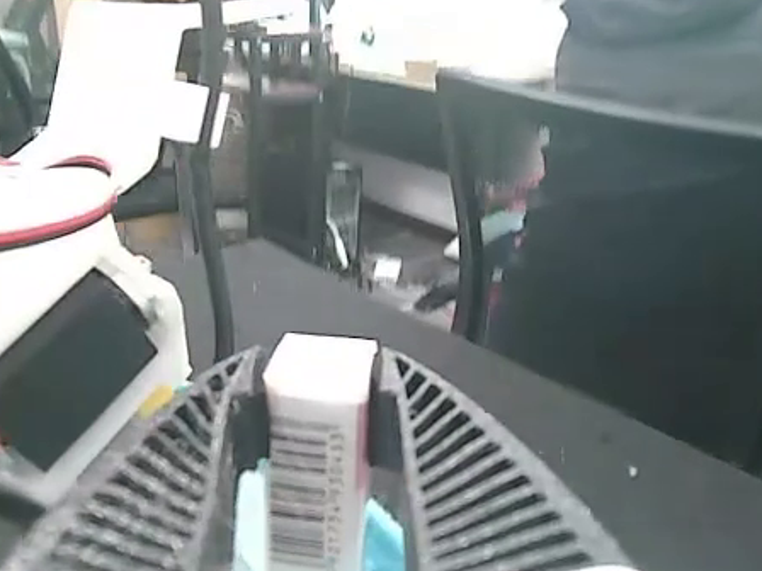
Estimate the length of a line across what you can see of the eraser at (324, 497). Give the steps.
Physical span ≈ 1.6 cm
Opposite edges: (268, 493), (367, 500)
Span in the image = √((367 - 268)² + (500 - 493)²) = 99 px
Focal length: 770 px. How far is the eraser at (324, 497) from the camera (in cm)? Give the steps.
Depth = focal length × physical span / span in the image = 770 × 1.6 / 99 = 12.4 cm
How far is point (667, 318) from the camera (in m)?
0.692
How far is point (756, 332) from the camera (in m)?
0.658
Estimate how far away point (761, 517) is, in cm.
39.0
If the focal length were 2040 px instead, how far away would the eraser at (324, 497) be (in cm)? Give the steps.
Depth = focal length × physical span / span in the image = 2040 × 1.6 / 99 = 33.0 cm
